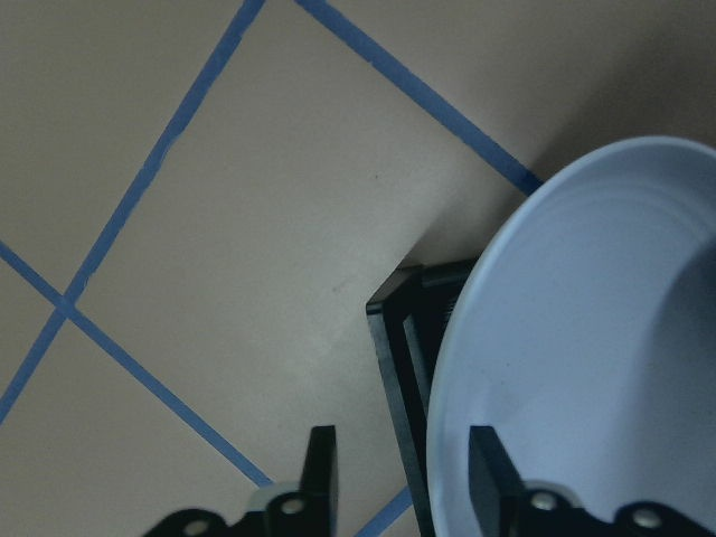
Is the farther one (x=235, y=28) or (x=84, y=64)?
(x=84, y=64)

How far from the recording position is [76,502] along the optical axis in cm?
35.8

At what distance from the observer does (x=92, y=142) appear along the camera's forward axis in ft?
0.991

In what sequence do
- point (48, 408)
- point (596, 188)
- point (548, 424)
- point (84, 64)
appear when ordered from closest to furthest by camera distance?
point (596, 188) < point (548, 424) < point (84, 64) < point (48, 408)

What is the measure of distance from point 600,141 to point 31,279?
0.341m

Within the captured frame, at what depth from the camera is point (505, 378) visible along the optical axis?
19.0cm

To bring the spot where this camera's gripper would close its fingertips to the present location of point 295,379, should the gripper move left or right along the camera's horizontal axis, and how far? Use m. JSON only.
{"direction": "left", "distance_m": 0.051}

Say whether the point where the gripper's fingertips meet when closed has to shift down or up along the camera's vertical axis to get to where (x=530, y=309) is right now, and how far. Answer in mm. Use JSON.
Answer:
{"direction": "up", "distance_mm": 43}

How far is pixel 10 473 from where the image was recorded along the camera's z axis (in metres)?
0.367

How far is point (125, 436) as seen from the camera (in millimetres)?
338

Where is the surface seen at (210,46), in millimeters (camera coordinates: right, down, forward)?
(-80, -120, 276)

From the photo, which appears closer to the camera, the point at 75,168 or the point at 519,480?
the point at 519,480

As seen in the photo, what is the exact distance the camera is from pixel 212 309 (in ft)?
1.006

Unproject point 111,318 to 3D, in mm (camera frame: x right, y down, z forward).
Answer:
(-155, 30, 323)

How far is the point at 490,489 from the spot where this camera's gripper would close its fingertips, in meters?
0.039

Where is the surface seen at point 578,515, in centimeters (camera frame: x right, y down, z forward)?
(4.6, 5.2, 11.0)

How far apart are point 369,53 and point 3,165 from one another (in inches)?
9.29

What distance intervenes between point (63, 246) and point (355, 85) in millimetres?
205

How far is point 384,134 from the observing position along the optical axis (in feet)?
0.871

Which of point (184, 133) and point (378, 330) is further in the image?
point (184, 133)

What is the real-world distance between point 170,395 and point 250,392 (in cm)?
5.4

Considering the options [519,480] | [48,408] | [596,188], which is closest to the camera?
[519,480]

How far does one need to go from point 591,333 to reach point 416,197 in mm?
109

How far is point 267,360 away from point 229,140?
0.417ft

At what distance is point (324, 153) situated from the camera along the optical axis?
0.274m

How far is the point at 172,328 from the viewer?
0.315m

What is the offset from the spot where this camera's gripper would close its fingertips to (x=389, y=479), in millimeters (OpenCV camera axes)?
(4, 65, 143)
